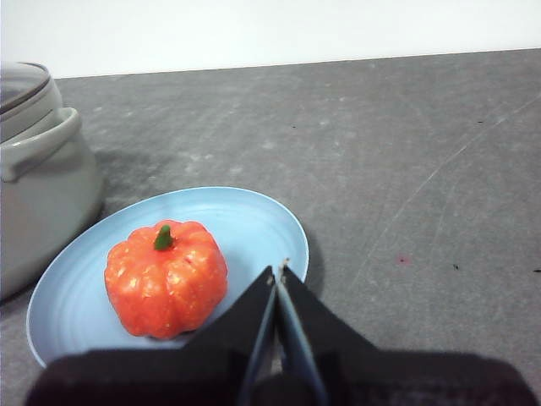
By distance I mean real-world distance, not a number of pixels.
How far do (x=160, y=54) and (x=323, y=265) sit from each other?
0.674m

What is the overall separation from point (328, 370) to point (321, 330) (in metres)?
0.022

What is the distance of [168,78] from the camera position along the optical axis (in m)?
0.767

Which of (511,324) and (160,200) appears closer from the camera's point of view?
(511,324)

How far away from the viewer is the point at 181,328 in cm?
23.7

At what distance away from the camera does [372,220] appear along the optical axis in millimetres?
331

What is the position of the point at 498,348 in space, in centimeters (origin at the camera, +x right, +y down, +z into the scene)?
(12.9, 8.6, 22.4)

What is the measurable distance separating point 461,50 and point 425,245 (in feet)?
1.719

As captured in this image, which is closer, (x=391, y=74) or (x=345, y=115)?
(x=345, y=115)

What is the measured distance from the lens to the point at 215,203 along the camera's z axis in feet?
1.172

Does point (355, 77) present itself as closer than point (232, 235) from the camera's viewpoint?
No

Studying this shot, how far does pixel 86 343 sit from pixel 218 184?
0.203 meters

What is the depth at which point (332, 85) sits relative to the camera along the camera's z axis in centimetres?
61.3

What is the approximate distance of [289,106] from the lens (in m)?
0.564

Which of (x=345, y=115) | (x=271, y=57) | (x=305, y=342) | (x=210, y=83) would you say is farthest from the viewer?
(x=271, y=57)

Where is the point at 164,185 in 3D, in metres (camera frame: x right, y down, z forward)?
(-0.125, -0.018, 0.423)

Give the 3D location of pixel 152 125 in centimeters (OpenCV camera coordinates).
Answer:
(-18.6, -11.4, 57.1)

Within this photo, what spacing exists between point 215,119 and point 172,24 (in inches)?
12.63

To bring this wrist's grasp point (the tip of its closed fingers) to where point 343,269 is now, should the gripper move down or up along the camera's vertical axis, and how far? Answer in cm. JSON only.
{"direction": "down", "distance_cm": 2.5}

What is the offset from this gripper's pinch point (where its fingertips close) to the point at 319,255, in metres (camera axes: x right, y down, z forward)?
(0.034, 0.017, 0.171)

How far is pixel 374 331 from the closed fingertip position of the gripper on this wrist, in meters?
0.138

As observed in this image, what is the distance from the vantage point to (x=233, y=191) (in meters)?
0.353

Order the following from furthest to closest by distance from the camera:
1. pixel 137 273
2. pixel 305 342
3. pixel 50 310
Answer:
pixel 50 310, pixel 137 273, pixel 305 342

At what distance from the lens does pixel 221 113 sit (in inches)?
22.67

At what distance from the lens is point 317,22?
0.698 m

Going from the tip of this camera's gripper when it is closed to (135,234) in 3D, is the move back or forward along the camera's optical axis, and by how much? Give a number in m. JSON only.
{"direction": "forward", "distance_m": 0.130}

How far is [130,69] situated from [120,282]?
0.720 m
